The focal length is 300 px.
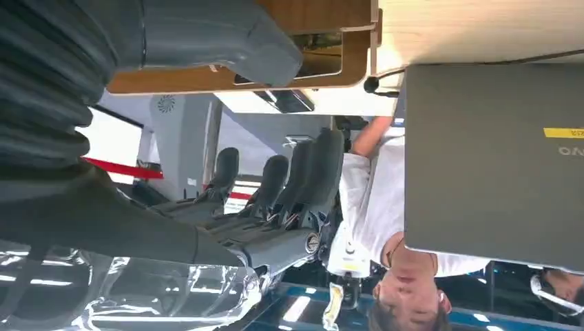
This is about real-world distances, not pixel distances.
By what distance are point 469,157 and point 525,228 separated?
0.085 meters

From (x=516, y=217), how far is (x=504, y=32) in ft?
0.649

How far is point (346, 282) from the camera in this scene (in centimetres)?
213.0

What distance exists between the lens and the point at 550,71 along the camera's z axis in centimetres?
35.4

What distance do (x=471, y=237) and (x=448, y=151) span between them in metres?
0.096

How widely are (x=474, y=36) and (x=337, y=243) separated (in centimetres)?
187.2

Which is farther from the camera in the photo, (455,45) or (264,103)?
(264,103)

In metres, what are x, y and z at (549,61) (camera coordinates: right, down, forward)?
(0.312, -0.129, 0.358)

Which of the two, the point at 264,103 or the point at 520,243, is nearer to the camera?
the point at 520,243

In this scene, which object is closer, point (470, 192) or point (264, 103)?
point (470, 192)

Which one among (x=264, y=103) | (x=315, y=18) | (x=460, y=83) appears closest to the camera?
(x=315, y=18)

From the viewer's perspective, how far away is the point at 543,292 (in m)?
1.904

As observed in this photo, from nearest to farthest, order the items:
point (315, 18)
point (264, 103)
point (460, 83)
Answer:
point (315, 18), point (460, 83), point (264, 103)

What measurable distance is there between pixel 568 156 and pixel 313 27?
0.314 metres

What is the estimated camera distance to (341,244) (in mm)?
2069

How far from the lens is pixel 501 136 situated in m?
0.324

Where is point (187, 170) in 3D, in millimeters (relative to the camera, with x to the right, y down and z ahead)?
(-492, 15, 1393)

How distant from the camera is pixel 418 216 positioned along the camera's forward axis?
297 millimetres

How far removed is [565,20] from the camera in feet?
0.971

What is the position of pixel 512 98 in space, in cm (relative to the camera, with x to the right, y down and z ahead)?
(25.7, -8.1, 34.4)

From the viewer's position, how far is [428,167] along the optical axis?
32.1 centimetres

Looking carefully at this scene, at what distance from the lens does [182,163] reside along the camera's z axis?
4.442 ft

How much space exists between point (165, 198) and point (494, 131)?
50.33 inches
